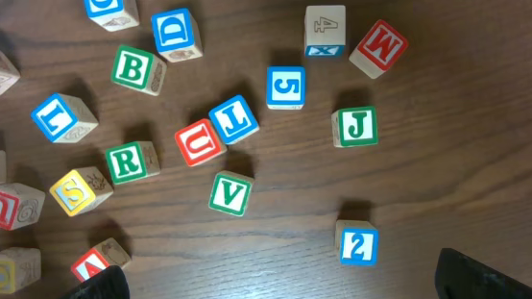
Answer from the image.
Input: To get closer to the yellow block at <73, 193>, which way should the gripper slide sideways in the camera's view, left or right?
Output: Left.
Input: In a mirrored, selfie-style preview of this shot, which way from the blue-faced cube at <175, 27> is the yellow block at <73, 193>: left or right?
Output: Right.
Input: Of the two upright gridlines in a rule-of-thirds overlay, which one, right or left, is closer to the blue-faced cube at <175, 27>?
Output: Left.
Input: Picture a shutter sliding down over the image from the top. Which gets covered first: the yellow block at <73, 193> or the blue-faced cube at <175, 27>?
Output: The blue-faced cube.
